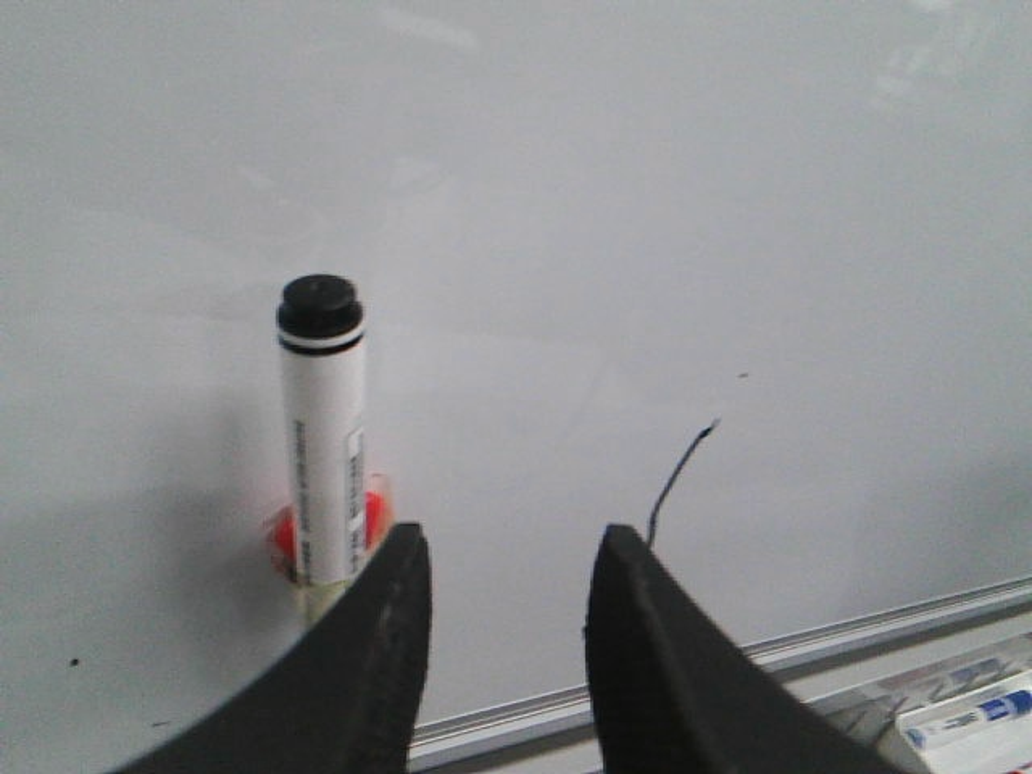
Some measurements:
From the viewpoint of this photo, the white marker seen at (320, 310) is 14cm away.
